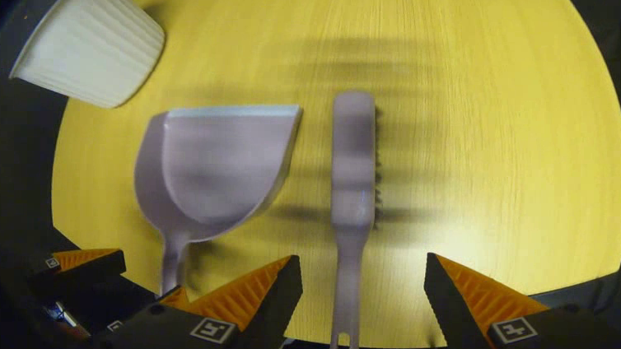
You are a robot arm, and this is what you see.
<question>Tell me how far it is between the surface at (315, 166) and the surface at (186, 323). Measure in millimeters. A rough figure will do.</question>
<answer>The distance is about 198 millimetres.</answer>
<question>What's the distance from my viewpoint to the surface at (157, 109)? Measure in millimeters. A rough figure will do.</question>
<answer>The depth is 325 millimetres.</answer>
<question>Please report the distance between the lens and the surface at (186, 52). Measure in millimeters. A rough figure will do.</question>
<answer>Looks like 327 millimetres.</answer>
